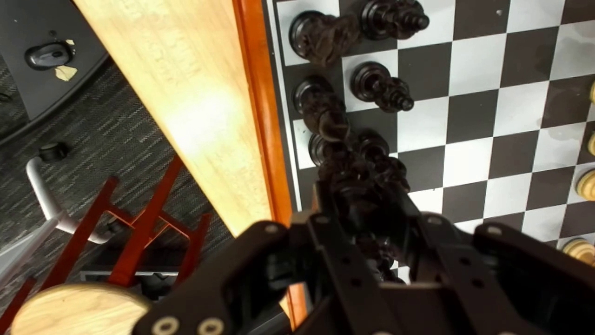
Prompt: Give the depth of pixel (495, 73) relative to the camera.
Response: 25.6 cm.

Prompt: distance camera pixel (408, 119)
Response: 26.4 cm.

Prompt: What's the depth to pixel (479, 177)?
Response: 29.4 cm.

Prompt: hey which is further back, pixel (19, 159) or pixel (489, 208)
Response: Pixel (19, 159).

